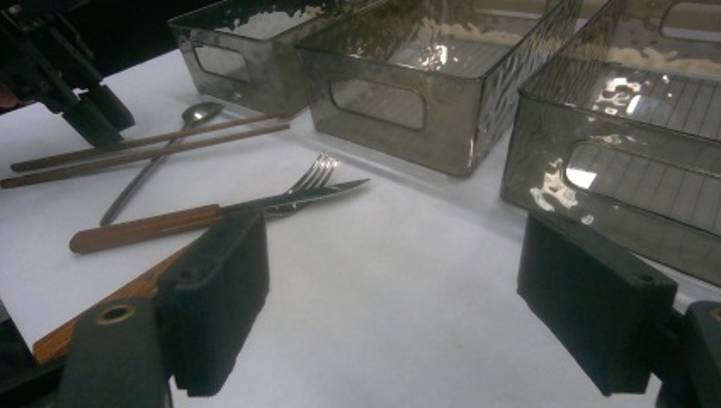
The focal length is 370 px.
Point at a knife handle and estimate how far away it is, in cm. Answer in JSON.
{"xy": [94, 240], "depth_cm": 24.3}
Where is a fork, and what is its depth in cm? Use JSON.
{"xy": [317, 175], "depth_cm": 28.3}
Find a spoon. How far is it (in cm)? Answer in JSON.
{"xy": [203, 111], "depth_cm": 37.6}
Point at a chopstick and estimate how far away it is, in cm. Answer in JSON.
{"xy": [56, 174], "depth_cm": 31.5}
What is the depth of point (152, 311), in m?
0.060
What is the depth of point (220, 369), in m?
0.069
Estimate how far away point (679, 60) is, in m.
0.344
